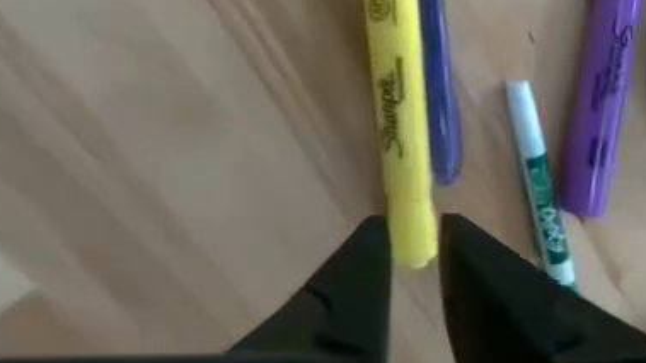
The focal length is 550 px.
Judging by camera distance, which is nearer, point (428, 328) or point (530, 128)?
point (530, 128)

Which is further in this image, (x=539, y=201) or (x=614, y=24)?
(x=539, y=201)

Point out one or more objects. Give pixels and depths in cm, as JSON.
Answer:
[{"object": "white-green marker", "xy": [541, 184], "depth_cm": 21.5}, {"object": "purple highlighter", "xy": [609, 57], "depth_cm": 19.6}, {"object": "yellow highlighter", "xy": [391, 91], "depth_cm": 18.6}, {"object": "blue pen", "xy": [437, 57], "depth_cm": 19.1}]

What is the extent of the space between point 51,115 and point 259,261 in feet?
0.282

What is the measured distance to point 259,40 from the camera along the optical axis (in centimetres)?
18.5

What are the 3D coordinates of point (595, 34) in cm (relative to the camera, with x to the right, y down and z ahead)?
(10.3, -5.5, 19.7)

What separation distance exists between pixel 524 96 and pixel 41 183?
0.172 m

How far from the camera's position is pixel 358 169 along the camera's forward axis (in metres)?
0.206

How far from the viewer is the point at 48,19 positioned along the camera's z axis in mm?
172

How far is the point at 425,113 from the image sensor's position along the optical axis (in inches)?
7.57

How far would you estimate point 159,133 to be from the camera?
18.9cm

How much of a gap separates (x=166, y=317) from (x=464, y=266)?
0.155 meters

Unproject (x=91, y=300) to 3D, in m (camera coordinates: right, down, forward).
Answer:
(-0.081, 0.041, 0.204)

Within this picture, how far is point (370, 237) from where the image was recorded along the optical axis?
3.70 inches

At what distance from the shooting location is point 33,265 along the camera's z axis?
196 millimetres

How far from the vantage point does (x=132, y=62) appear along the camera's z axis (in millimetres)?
181

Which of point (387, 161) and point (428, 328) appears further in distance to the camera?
point (428, 328)
